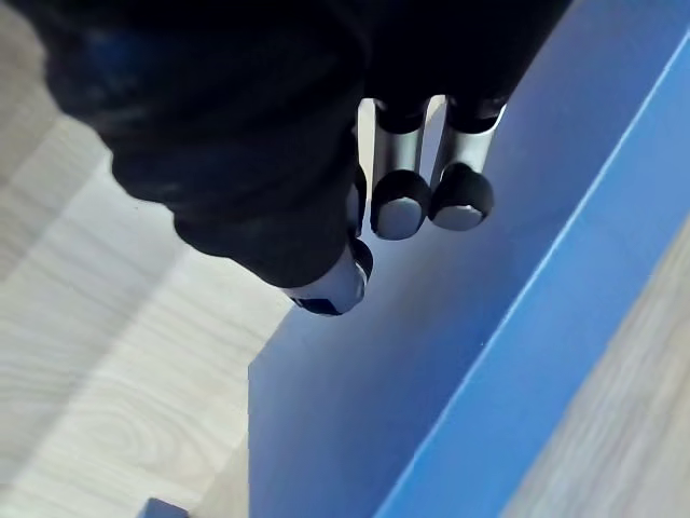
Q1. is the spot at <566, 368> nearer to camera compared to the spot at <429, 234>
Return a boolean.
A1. true

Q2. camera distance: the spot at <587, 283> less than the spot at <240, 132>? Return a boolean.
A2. false

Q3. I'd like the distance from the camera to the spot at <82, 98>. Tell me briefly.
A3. Close to 4.2 cm.

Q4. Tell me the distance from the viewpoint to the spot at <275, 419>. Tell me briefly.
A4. Somewhere near 16.6 cm.

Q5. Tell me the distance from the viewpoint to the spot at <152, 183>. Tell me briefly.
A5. Roughly 5.1 cm.

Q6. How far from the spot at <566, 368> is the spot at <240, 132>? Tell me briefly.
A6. About 10.7 cm.

